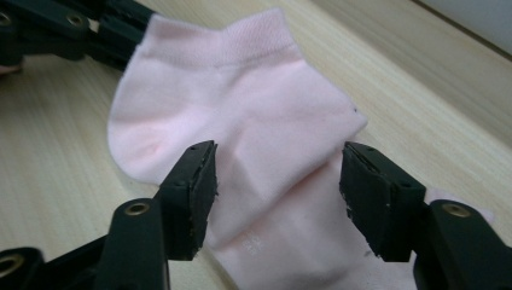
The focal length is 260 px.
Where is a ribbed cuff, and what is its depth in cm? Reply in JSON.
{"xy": [180, 42], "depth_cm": 10.6}
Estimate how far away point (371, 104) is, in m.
0.133
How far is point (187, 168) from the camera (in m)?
0.073
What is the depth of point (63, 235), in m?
0.121
